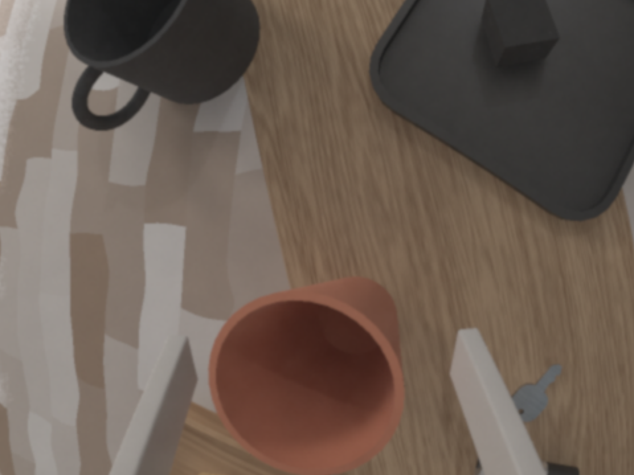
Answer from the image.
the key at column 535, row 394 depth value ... 0.225 m
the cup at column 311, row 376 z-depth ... 0.211 m
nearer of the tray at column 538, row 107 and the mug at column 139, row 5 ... the tray
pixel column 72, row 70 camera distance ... 0.300 m
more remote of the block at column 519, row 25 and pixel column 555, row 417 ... pixel column 555, row 417
